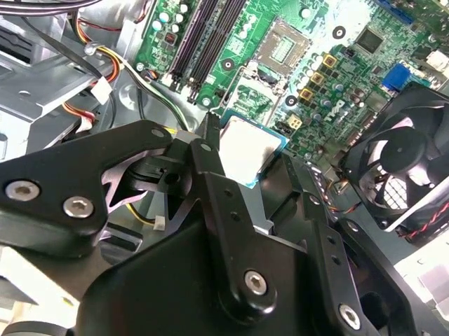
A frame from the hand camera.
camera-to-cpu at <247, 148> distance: 15 cm.
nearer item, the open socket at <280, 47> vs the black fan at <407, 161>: The black fan.
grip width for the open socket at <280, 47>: 4 cm.
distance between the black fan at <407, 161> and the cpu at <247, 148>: 13 cm.
